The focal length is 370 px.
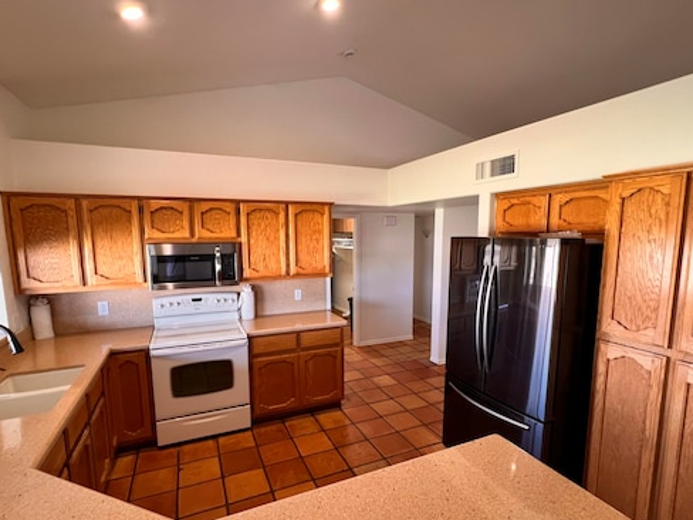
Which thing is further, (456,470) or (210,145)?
(210,145)

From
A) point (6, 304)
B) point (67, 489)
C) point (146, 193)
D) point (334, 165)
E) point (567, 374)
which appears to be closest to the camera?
point (67, 489)

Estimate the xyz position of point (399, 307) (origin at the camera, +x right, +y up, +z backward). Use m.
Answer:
(0.82, -0.75, -5.69)

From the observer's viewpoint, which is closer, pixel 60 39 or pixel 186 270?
pixel 60 39

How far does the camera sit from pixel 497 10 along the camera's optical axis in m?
2.42

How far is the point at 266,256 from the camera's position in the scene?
3389 millimetres

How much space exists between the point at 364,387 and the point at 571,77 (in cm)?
343

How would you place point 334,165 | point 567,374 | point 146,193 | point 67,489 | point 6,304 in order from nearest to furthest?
1. point 67,489
2. point 567,374
3. point 6,304
4. point 146,193
5. point 334,165

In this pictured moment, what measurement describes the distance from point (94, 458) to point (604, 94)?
454 cm

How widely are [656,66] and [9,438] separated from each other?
4.27 meters

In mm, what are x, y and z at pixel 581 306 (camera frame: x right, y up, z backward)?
(1306, -263, -2043)

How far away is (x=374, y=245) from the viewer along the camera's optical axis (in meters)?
5.39

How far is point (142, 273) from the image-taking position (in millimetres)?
2990

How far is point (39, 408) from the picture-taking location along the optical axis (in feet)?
6.60

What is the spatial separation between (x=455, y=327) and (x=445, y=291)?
1.95m

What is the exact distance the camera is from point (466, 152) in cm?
308

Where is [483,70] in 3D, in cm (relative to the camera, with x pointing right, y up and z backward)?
(114, 155, -319)

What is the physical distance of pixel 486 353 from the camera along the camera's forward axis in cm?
238

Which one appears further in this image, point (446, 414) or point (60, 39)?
point (446, 414)

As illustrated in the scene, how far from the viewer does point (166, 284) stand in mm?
3034

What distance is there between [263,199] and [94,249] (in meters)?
1.37

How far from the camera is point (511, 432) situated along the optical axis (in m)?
2.21

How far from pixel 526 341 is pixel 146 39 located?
280 centimetres
